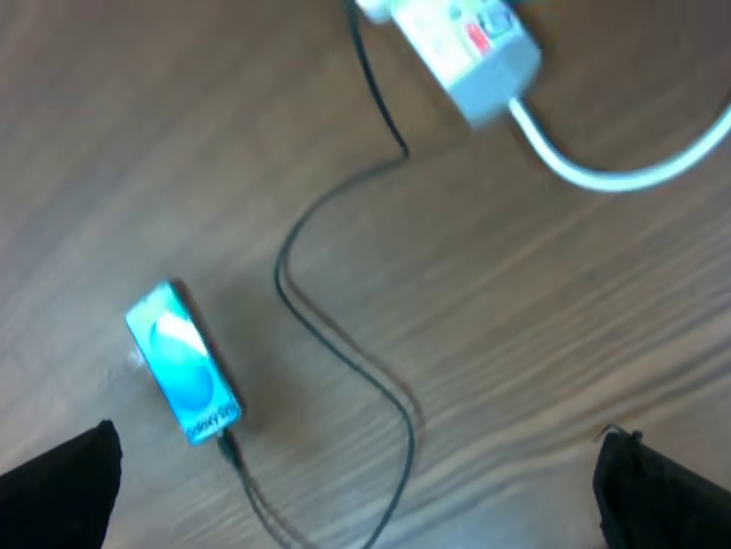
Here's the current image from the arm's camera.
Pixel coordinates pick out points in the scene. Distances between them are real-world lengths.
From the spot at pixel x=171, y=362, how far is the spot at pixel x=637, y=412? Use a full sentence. The actual distance between the spot at pixel x=171, y=362 and the spot at pixel x=637, y=412 is close to 39.0 centimeters.
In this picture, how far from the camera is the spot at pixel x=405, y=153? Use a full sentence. By my estimate, the spot at pixel x=405, y=153 is 38.8 centimeters from the camera.
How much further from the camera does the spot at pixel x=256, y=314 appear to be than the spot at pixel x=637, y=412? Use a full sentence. The spot at pixel x=256, y=314 is farther from the camera than the spot at pixel x=637, y=412 by 9.3 centimeters.
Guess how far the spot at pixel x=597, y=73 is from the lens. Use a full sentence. The spot at pixel x=597, y=73 is at a depth of 34.2 centimeters.
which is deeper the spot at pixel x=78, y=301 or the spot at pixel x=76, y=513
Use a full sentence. As for the spot at pixel x=78, y=301 and the spot at pixel x=76, y=513, the farther away is the spot at pixel x=78, y=301.
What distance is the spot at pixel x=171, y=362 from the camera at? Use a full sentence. Seen from the camera, the spot at pixel x=171, y=362 lies at a depth of 46.1 centimeters.
